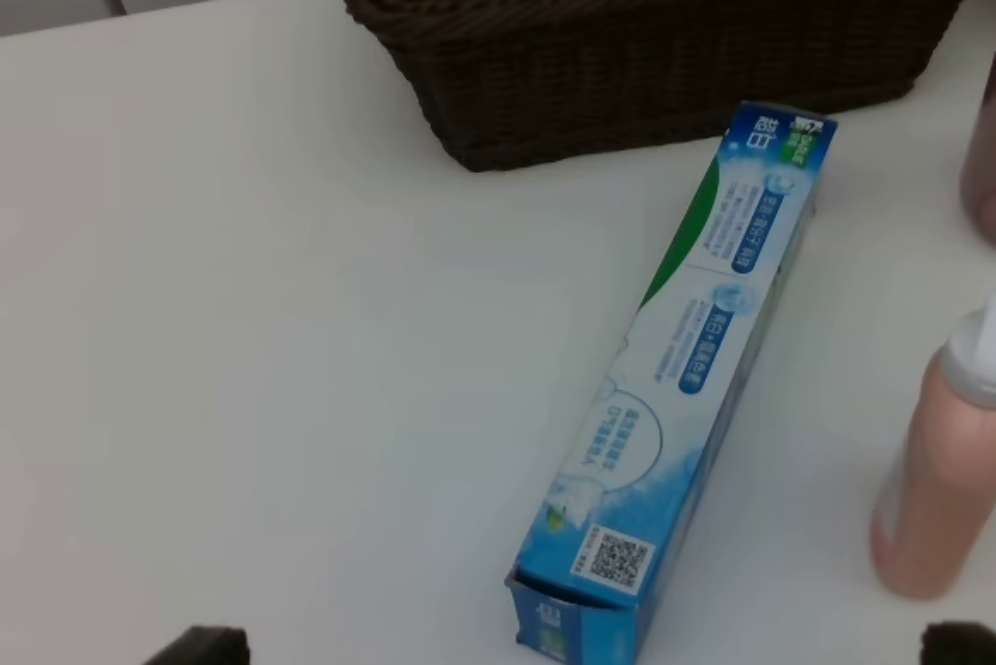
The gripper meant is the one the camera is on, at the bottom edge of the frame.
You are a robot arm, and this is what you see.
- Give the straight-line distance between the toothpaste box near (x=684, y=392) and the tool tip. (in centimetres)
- 23.2 cm
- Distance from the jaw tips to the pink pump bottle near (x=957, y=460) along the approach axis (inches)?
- 6.5 in
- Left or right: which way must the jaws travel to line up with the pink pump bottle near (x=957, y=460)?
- Right
